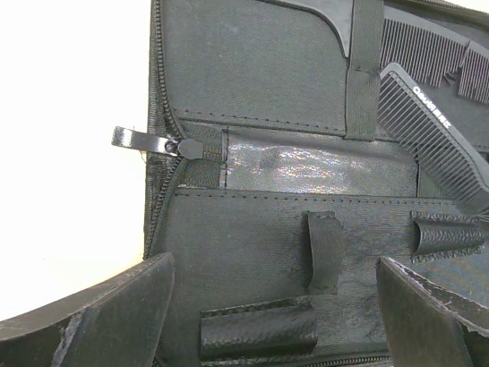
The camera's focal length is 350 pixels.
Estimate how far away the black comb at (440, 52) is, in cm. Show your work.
Physical size: about 3.5 cm
Opposite edges: (428, 84), (450, 30)
Size in pixels = sqrt((450 - 428)^2 + (84 - 30)^2) = 58 px
Distance from the camera = focal length * physical size / size in pixels = 350 * 3.5 / 58 = 21.1 cm
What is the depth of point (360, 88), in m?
0.191
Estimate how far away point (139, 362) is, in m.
0.116
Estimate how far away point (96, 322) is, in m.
0.089
